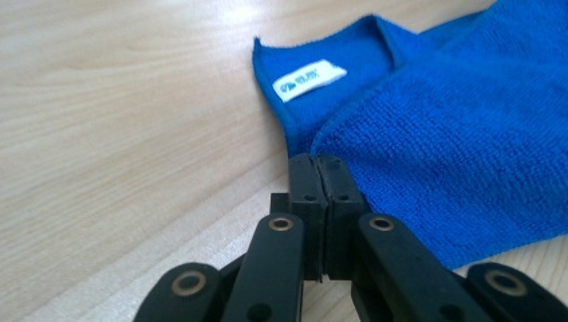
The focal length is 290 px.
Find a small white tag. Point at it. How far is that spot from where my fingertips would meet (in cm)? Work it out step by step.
Where the fingertips would meet: at (309, 180), depth ≈ 11.4 cm
Small white tag: at (318, 74), depth ≈ 14.8 cm
Forward = object depth - fingertip depth = 14.8 - 11.4 = 3.4 cm
Right of the fingertips ≈ 0.8 cm
Down from the fingertips ≈ -5.1 cm
Straight-line distance = √(forward² + right² + down²) = √(3.4² + 0.8² + (-5.1)²) = 6.2 cm
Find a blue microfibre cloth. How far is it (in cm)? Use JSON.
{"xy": [441, 118], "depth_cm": 13.1}
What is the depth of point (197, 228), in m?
0.115
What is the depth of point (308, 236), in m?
0.079
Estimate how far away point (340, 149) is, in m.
0.110
